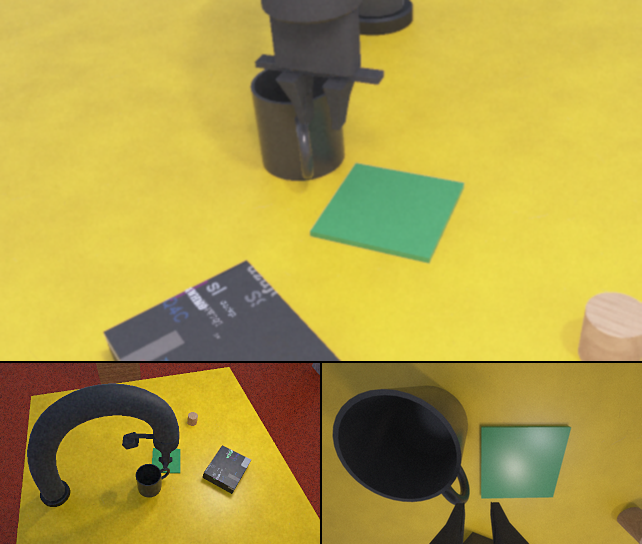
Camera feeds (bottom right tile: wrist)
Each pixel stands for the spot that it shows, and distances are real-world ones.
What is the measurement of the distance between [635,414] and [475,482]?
0.662 ft

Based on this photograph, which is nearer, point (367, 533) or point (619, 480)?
point (619, 480)

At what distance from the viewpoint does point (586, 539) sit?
261 millimetres

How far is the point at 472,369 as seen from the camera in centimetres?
14.7

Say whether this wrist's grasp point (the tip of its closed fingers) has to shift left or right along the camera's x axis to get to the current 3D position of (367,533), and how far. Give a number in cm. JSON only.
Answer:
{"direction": "left", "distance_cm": 17.6}

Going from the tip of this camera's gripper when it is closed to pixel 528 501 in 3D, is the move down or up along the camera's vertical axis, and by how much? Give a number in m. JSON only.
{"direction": "down", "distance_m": 0.025}

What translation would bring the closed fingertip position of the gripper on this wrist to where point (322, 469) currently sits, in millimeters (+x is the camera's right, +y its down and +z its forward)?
(-194, -25, 65)

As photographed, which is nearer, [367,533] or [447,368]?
[447,368]

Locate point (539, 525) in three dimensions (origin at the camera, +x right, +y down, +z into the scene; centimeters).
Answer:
(9.1, 11.5, 24.3)

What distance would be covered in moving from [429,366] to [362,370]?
0.064m

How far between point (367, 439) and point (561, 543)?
0.316 m

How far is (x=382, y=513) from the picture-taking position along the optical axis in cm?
22.2

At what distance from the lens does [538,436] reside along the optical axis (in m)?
0.173

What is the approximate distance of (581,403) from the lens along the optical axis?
0.537 feet

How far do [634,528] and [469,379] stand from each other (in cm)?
29.5

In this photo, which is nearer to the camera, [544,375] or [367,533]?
[544,375]

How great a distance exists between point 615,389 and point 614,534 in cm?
24.3

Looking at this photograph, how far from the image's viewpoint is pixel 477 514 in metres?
0.229

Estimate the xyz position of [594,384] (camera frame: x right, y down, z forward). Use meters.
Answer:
(0.115, -0.071, 0.156)

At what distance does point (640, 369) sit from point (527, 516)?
0.216 meters

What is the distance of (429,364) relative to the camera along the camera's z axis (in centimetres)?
14.4

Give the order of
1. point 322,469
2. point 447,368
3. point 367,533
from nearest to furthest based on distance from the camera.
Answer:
1. point 447,368
2. point 322,469
3. point 367,533

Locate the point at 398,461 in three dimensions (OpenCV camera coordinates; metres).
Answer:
(-0.078, 0.007, 0.143)

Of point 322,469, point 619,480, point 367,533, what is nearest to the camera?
point 322,469

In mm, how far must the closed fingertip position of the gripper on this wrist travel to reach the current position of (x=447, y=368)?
132

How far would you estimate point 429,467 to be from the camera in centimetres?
15.3

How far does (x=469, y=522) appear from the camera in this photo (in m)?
0.235
